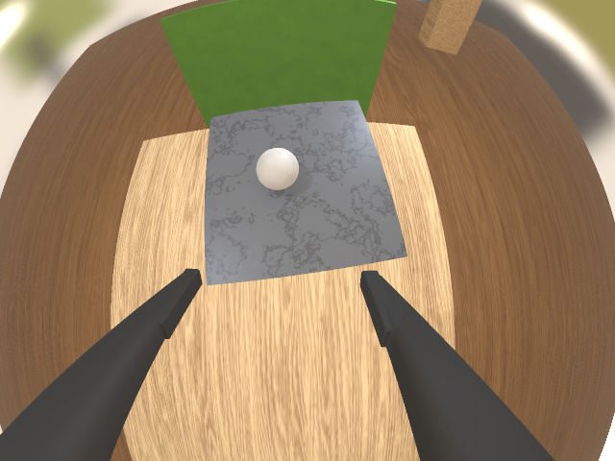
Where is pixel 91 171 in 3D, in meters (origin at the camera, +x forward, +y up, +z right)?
(1.346, 0.483, -1.763)

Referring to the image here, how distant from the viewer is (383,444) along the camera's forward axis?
290 mm

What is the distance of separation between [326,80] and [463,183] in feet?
3.76

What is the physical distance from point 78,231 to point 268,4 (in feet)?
6.12

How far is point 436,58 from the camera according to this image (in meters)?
1.81

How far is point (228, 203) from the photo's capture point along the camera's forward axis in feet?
1.40

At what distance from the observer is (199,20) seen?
1.499 feet

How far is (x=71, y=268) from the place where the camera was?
1.11 metres

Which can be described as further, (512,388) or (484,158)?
(484,158)

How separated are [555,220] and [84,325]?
3.71 m

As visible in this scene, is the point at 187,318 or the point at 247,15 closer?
the point at 187,318

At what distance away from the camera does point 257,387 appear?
32.8 centimetres

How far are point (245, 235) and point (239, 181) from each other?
0.358 feet

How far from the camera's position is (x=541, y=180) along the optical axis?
1378 millimetres

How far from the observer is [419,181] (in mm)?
445

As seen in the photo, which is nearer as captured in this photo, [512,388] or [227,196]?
[227,196]

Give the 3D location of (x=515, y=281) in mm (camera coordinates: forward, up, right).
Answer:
(1118, -336, 1359)
